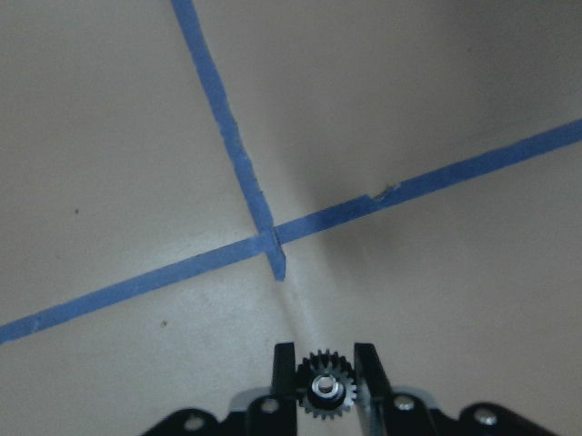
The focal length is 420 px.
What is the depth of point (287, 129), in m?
0.21
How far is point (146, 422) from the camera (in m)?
0.24
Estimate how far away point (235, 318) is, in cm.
22.5
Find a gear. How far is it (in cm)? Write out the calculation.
Location: (326, 386)
Edge pixels: (326, 351), (326, 416)
Apparent span = 416 - 351 = 65 px
Actual span ≈ 2.1 cm
Distance from the camera = focal length × actual span / apparent span = 420 × 2.1 / 65 = 13.6 cm
